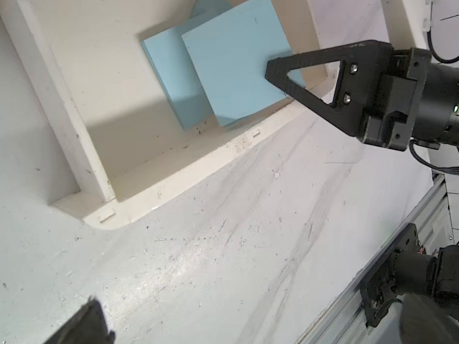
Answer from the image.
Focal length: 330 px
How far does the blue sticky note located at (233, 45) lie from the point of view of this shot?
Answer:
0.241 meters
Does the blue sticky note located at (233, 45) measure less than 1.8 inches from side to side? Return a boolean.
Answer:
false
